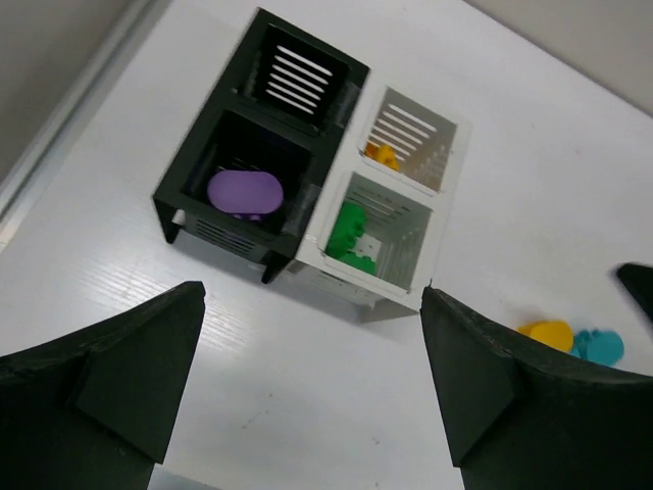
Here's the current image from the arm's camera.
> Would turning the camera left reduce the error in centring the black container near (188, 167)?
Yes.
> Where would you grab the white container near (434, 162), its right or left side, to pull it out toward the nearest side edge of the image?
Right.
> Is a leftward move in the image the correct choice for getting from the purple lego near (244, 192) to the green lego near (352, 234)?
No.
